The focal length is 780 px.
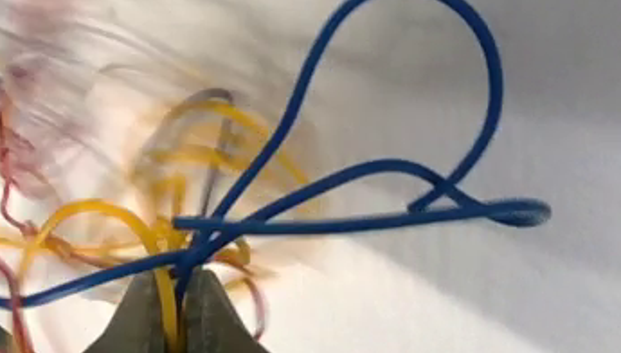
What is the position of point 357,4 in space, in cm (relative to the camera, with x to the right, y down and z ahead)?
(0.7, -2.6, 12.2)

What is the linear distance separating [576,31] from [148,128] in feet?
0.355

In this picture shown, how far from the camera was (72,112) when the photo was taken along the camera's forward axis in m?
0.204

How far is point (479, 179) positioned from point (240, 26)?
0.050 meters

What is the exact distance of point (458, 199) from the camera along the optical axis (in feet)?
0.441

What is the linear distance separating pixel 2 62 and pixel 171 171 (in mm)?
65

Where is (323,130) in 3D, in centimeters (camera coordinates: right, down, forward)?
(0.2, -0.8, 14.5)

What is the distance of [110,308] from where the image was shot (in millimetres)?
291

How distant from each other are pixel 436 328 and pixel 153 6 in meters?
0.086

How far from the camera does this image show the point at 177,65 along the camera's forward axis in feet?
0.527

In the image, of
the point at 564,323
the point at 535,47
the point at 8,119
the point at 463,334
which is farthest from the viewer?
the point at 8,119

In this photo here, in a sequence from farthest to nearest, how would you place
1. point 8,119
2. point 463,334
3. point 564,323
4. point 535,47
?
point 8,119
point 463,334
point 564,323
point 535,47

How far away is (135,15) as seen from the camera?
0.521 feet

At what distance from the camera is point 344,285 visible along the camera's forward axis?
0.570 ft

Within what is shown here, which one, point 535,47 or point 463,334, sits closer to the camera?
point 535,47

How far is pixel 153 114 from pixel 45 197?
94 mm

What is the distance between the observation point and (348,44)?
5.04 inches

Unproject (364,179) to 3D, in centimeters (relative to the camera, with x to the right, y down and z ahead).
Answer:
(0.9, 0.1, 14.6)

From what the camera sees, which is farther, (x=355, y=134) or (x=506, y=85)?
(x=355, y=134)

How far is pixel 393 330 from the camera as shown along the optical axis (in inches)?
6.79

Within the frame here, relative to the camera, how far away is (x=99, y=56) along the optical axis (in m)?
0.178

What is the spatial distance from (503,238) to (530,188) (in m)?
0.013

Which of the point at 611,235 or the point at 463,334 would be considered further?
the point at 463,334
